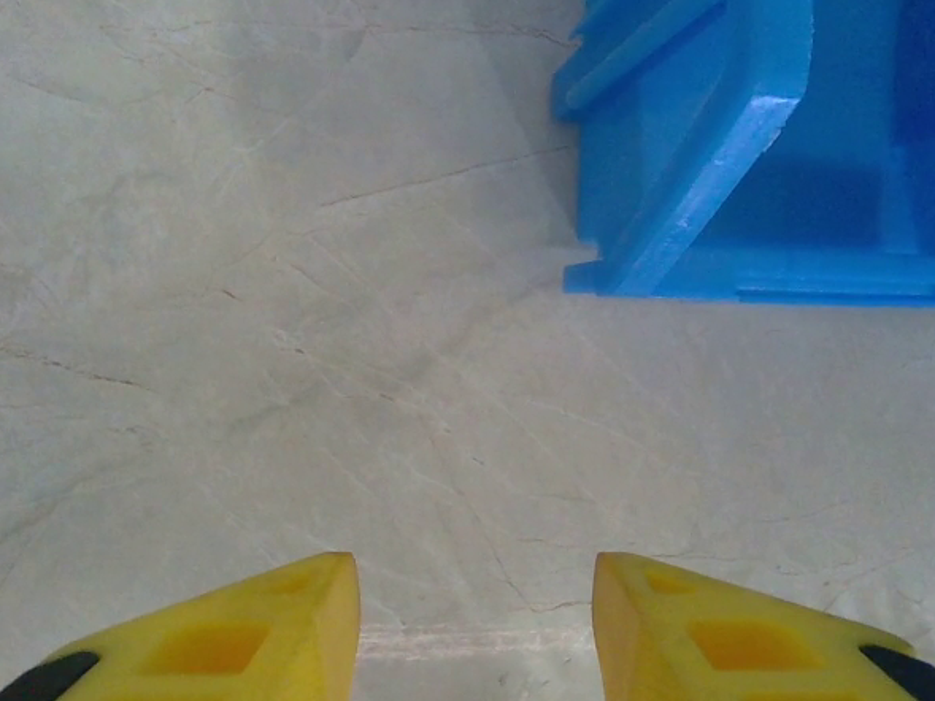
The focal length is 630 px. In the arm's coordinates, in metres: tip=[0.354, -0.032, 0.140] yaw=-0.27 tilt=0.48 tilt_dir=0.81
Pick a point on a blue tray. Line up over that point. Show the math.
Blue tray: pixel (734, 159)
Spot straight below the gripper: (388, 443)
Gap right in the picture ≈ 0.057 m
Gap up in the picture ≈ 0.071 m
Picture right, in the arm's axes = (cos(yaw), sin(yaw)) = (cos(-0.27), sin(-0.27)) = (0.964, -0.267)
Picture up, in the arm's axes = (-sin(yaw), cos(yaw)) = (0.267, 0.964)
Move = gap right · picture right + gap up · picture up = 0.057 · (0.964, -0.267) + 0.071 · (0.267, 0.964) = (0.074, 0.053) m
Goal = tip + move = (0.354, -0.032) + (0.074, 0.053) = (0.428, 0.021) m
Distance to move = √(0.074² + 0.053²) = 0.091 m
Already lined up (within 0.02 m)? 0.091 ≥ 0.02, so no
